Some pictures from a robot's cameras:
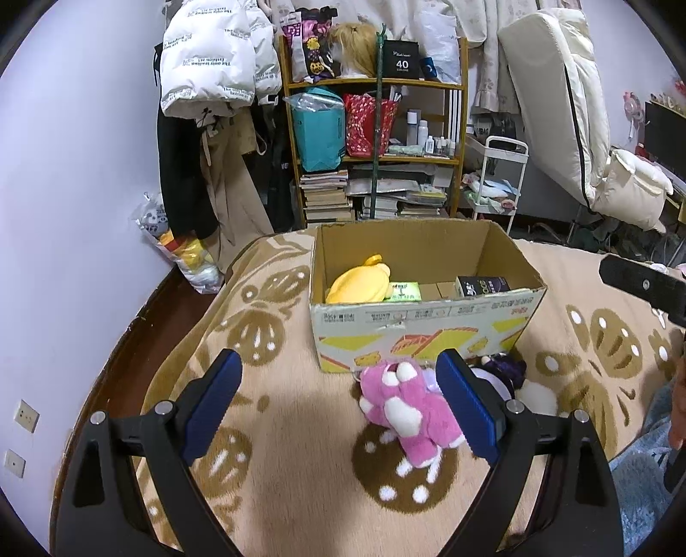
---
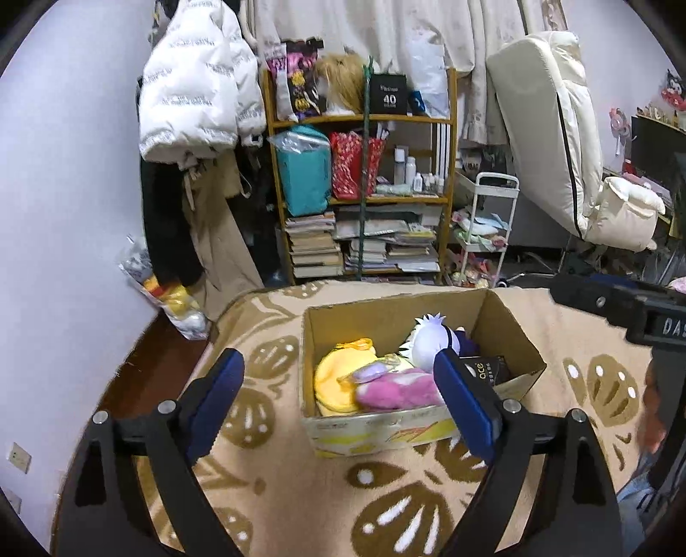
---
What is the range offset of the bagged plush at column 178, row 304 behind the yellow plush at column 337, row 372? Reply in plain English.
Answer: Roughly 60.3 cm.
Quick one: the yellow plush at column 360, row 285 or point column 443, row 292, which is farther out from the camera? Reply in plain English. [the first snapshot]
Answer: Point column 443, row 292 is the more distant one.
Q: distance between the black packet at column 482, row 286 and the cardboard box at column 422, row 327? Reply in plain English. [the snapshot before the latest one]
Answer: Just about 9.4 cm.
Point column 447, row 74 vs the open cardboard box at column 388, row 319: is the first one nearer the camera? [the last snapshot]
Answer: No
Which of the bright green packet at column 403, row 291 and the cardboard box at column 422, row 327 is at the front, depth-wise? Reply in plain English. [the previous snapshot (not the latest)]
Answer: The cardboard box is the nearer one.
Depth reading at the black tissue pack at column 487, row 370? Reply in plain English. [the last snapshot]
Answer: 23.8 cm from the camera.
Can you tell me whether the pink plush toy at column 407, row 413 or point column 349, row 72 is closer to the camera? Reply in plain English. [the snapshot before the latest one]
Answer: It's the pink plush toy at column 407, row 413.
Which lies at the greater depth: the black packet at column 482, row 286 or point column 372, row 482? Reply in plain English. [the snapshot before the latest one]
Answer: The black packet at column 482, row 286 is farther.
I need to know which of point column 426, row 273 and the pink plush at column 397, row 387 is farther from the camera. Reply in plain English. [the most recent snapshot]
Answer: Looks like point column 426, row 273.
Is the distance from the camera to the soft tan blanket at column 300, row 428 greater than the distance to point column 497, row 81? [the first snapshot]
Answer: No
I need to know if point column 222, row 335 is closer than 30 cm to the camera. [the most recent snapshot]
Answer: No
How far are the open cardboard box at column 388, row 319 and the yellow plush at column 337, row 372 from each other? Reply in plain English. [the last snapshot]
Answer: That's roughly 8.9 cm.
